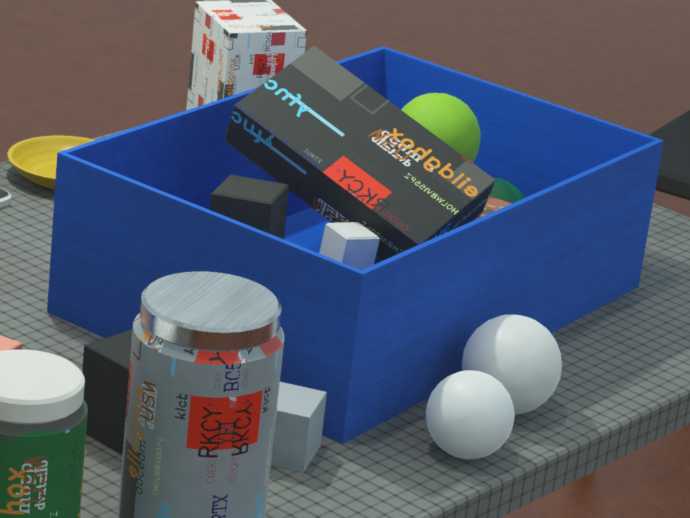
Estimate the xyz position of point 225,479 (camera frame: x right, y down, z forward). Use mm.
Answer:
(-68, 126, 1373)

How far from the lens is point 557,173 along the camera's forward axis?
185.0 centimetres

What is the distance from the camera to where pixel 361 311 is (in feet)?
4.97

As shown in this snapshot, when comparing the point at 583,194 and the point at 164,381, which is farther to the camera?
the point at 583,194

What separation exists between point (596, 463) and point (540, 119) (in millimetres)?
340

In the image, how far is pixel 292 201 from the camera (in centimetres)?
188.3

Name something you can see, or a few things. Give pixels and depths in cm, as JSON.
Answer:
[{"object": "ball", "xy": [516, 358], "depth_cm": 157.4}, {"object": "jar", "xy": [201, 398], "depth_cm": 134.9}]

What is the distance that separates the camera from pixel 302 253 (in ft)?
5.01

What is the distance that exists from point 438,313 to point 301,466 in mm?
158

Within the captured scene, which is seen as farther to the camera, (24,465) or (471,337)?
(471,337)

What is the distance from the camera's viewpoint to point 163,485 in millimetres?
1374

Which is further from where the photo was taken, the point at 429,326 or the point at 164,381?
the point at 429,326

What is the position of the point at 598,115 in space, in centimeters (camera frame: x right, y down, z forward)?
(48.9, -27.7, 464.2)

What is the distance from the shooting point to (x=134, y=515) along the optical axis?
1.40 metres

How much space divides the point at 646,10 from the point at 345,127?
12.260 ft

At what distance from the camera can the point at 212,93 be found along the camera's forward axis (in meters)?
1.96

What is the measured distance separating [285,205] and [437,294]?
13.5cm

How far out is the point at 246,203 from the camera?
5.301ft
